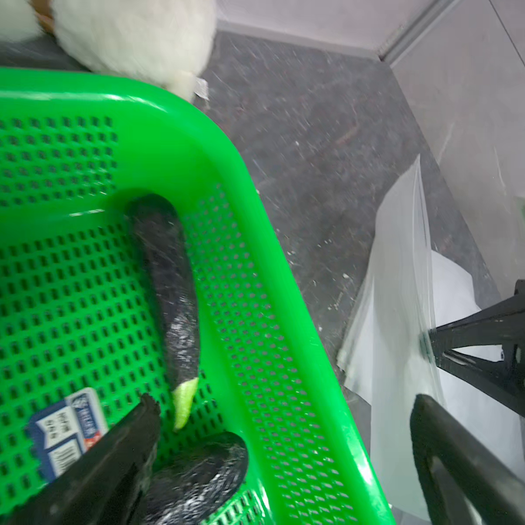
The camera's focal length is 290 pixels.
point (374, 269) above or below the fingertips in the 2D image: above
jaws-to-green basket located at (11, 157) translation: 16.0 cm left, 5.6 cm up, 11.3 cm forward
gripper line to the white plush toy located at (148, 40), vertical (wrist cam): 12.2 cm up
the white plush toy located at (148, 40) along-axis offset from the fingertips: 21.6 cm
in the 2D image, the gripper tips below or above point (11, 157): below
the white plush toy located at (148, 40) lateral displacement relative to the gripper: 10.9 cm left
